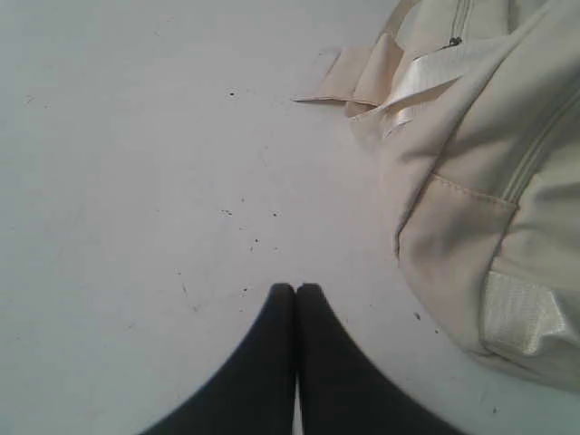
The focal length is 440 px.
Could you tell me how far apart pixel column 362, row 372 and the duffel bag @ column 488, row 163 really are? around 0.164 metres
Estimate the camera's range to the duffel bag @ column 488, row 163. around 0.210 metres
Determine whether pixel column 389, row 159 is located at a distance greater than 0.1 metres from the camera. (Y/N) Y
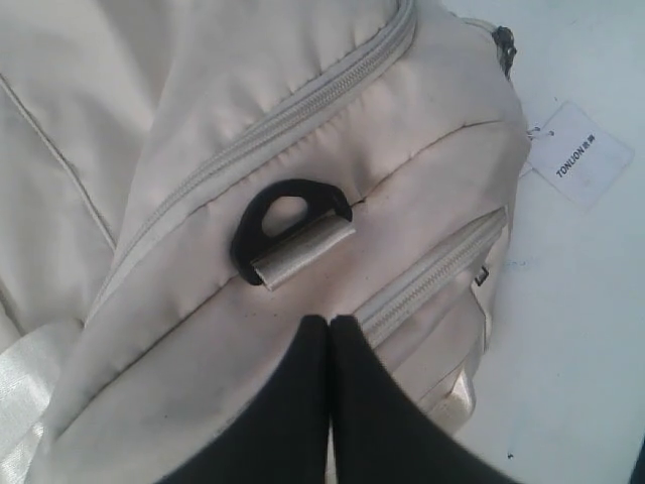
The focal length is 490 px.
Could you tell me how far apart pixel column 371, row 412 and pixel column 479, row 41 really are? around 0.178 metres
Estimate the camera's range to pixel column 244, row 356. around 0.165 metres
Determine whether pixel column 325, row 200 is located at a distance greater than 0.3 metres from the camera. (Y/N) N
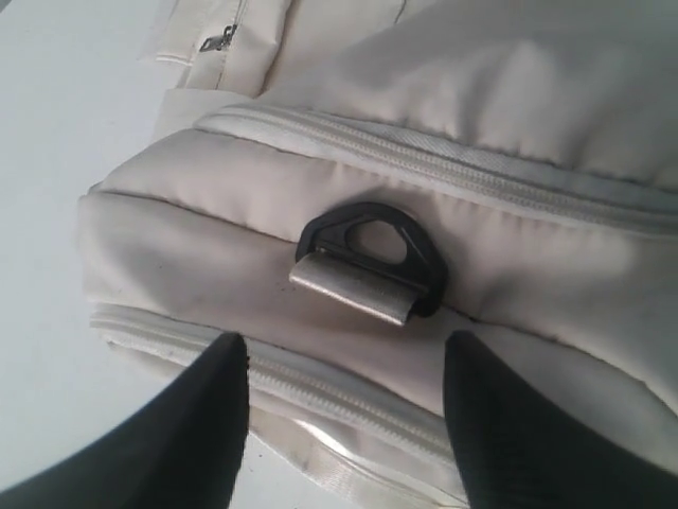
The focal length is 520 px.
Could you tell me how far apart pixel column 364, row 214 and pixel column 210, row 454 really are? around 0.085 metres
Estimate the camera's range to pixel column 59, row 185. around 0.446 metres
Determine whether pixel column 197, row 233 is located at a distance greater than 0.1 metres from the camera. (Y/N) Y
